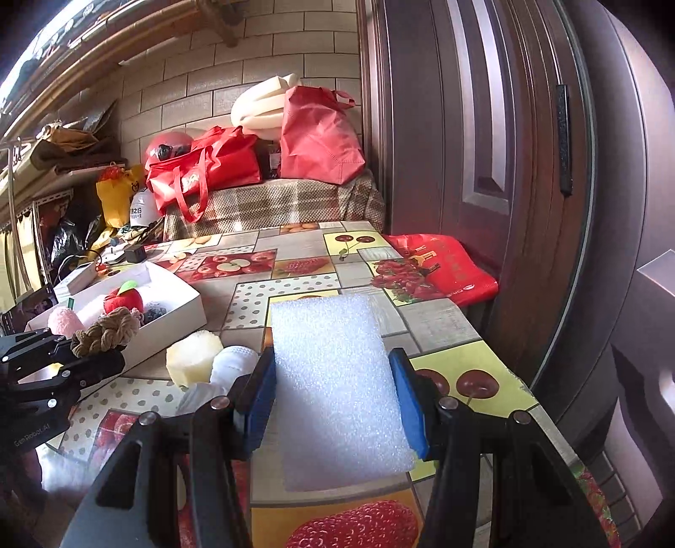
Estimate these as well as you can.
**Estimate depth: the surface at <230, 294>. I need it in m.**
0.370 m.

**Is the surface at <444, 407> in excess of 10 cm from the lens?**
No.

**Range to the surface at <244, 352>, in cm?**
20.7 cm.

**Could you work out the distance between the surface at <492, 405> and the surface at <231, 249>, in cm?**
56.8 cm.

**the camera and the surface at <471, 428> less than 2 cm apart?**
No.

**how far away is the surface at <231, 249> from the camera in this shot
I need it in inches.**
22.1 in.

